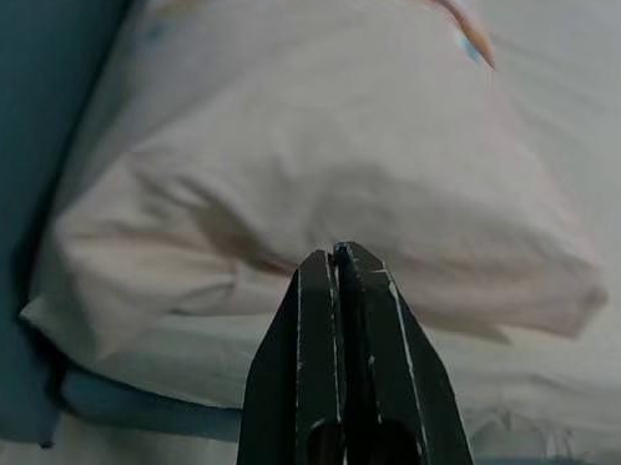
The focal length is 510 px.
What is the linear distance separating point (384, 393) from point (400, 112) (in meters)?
0.311

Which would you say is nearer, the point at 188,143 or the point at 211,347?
the point at 188,143

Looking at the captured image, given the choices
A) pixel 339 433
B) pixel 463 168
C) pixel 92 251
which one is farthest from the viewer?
pixel 463 168

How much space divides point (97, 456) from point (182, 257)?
0.562 metres

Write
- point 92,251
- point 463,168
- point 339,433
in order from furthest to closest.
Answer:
1. point 463,168
2. point 92,251
3. point 339,433

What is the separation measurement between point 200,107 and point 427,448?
288mm

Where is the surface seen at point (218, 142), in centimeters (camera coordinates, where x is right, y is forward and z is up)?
(-5.7, 30.7, 5.6)

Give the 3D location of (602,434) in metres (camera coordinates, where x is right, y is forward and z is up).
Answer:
(0.267, 0.469, -0.184)

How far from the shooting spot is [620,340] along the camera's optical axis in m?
0.444

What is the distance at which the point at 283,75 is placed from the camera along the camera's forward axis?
34.6 cm

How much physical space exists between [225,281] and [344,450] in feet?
0.905

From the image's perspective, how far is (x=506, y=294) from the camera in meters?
0.358

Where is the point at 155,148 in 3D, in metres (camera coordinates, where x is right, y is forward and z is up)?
(-0.095, 0.301, 0.051)

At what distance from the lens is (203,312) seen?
366mm

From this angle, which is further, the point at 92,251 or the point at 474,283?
the point at 474,283

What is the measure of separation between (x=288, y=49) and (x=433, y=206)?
0.157 metres

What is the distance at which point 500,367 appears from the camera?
0.414 meters

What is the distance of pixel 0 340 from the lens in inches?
15.02

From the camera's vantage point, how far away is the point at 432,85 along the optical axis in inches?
15.28

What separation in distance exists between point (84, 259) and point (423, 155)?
0.741ft

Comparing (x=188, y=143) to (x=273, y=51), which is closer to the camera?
(x=188, y=143)

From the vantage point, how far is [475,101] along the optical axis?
1.336 ft

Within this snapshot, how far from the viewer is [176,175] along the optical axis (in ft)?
0.975
